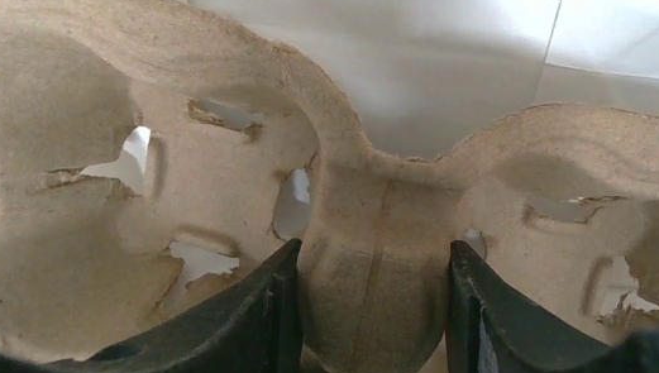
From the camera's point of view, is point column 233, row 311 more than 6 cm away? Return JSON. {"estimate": true}
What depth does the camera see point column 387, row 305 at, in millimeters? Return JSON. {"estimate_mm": 120}
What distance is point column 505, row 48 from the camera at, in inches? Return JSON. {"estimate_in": 5.9}
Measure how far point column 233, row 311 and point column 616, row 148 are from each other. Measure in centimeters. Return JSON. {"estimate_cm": 8.4}
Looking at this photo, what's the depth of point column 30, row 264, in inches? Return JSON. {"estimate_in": 6.0}
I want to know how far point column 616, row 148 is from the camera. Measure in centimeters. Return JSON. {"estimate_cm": 11.0}
